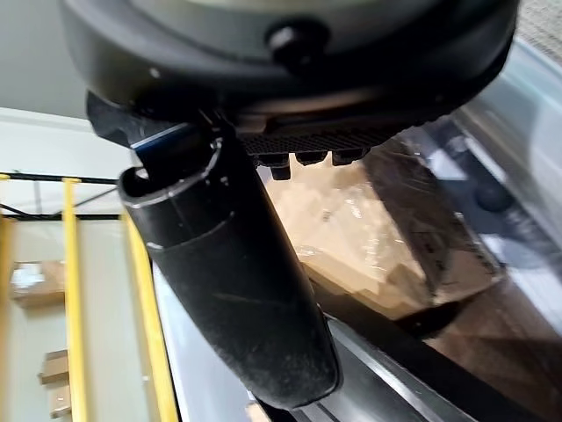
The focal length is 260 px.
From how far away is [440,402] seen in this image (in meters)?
0.106

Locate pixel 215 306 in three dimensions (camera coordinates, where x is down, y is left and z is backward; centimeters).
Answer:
(2.2, 1.7, -6.9)

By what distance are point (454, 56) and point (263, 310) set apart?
70 mm

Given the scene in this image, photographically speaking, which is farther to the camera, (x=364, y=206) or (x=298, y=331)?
(x=364, y=206)

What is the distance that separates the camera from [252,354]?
0.252ft

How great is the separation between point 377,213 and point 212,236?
6.03 inches

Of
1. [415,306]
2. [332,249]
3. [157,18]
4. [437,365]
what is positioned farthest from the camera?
[332,249]

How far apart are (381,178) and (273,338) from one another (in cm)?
16.9

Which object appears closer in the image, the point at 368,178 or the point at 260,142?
the point at 260,142

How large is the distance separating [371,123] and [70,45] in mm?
62

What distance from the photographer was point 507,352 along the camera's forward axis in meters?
0.198

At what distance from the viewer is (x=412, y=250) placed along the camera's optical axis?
17.4cm

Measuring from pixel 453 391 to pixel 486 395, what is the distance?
0.013 meters

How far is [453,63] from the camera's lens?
0.050 meters

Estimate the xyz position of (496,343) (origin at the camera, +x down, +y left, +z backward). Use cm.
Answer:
(9.5, -16.7, -20.3)

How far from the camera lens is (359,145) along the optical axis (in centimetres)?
7.4

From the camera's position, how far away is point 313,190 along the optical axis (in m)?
0.236

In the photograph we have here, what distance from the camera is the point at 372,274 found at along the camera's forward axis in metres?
0.182

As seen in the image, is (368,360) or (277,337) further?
(368,360)

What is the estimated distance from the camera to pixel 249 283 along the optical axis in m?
0.068

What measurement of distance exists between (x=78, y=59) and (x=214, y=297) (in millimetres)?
57

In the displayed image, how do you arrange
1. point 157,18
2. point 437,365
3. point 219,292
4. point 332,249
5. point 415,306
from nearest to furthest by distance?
point 157,18
point 219,292
point 437,365
point 415,306
point 332,249

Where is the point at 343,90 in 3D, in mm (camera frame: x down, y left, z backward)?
(-26, -13, -52)
